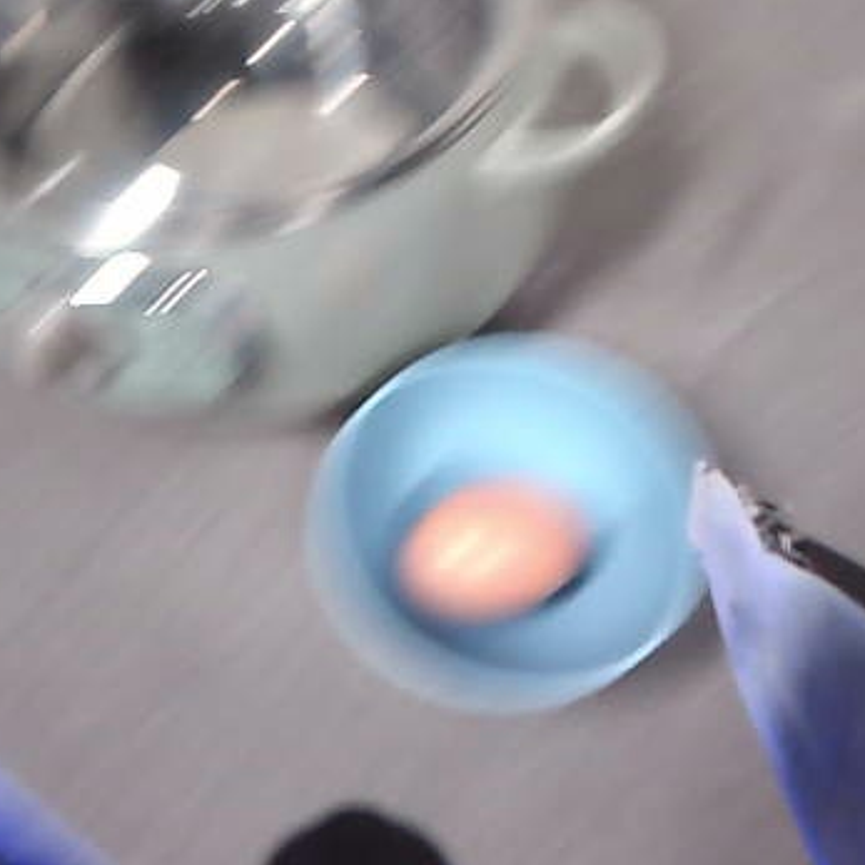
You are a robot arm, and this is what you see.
How far ahead of the fingertips is the brown egg at x=492, y=549, measured along the gripper's pointing direction in inches? A rough figure will do.
Answer: 8
Identify whether the brown egg at x=492, y=549 is left or right of the gripper in the image.
Answer: right
